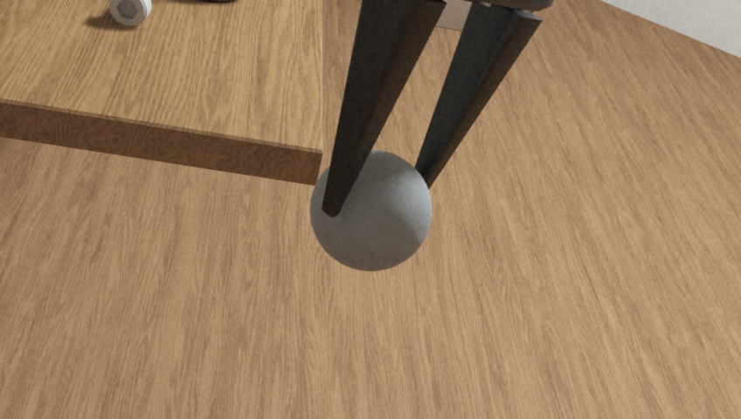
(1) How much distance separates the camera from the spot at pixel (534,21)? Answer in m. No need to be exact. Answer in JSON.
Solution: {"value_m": 0.48}
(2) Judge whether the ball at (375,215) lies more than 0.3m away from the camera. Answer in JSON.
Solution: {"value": true}
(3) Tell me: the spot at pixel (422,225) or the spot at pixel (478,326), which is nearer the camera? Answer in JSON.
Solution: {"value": "spot at pixel (422,225)"}
